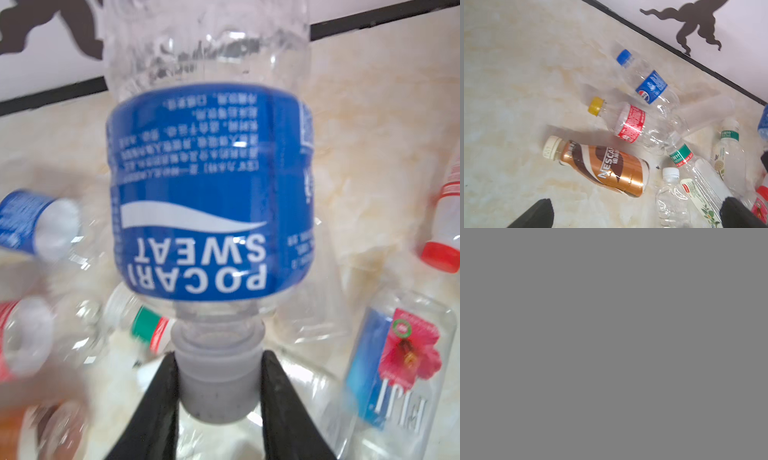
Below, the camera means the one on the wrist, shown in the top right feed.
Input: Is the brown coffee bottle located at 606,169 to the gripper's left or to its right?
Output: Left.
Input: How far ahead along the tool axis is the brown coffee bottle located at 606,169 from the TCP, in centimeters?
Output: 13.8 cm.
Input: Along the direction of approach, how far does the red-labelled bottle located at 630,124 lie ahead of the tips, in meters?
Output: 0.198 m.
